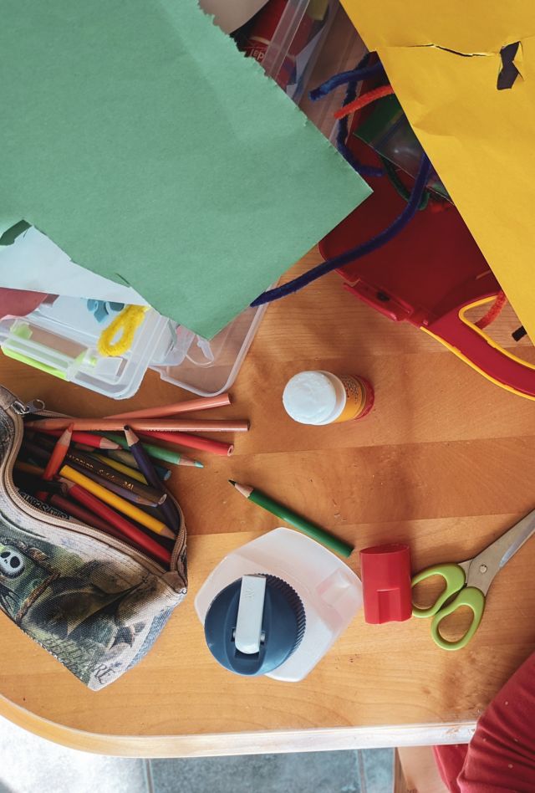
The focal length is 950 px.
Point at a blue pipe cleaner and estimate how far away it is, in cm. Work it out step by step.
Location: (359, 248)
Opposite edges: (252, 305), (430, 171)
Span in pixels = sqrt((430 - 252)^2 + (305 - 171)^2) = 223 px
Physical span ≈ 13.7 cm
Distance = focal length * physical span / span in pixels = 950 * 13.7 / 223 = 58.4 cm
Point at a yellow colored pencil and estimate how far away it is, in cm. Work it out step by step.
Location: (116, 502)
Opposite edges: (61, 468), (174, 537)
Span in pixels = sqrt((174 - 61)^2 + (537 - 468)^2) = 132 px
Physical span ≈ 10.1 cm
Distance = focal length * physical span / span in pixels = 950 * 10.1 / 132 = 72.7 cm
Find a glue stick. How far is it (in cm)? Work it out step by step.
Location: (327, 397)
Opposite edges: (282, 397), (373, 397)
Span in pixels = 373 - 282 = 91 px
Physical span ≈ 6.2 cm
Distance = focal length * physical span / span in pixels = 950 * 6.2 / 91 = 64.7 cm
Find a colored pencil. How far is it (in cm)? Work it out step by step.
Location: (144, 425)
Opposite edges: (27, 423), (247, 427)
Span in pixels = sqrt((247 - 27)^2 + (427 - 423)^2) = 220 px
Physical span ≈ 16.9 cm
Distance = focal length * physical span / span in pixels = 950 * 16.9 / 220 = 73.0 cm
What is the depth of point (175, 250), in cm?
50.4
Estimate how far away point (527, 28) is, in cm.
46.1
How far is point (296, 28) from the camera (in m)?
0.611
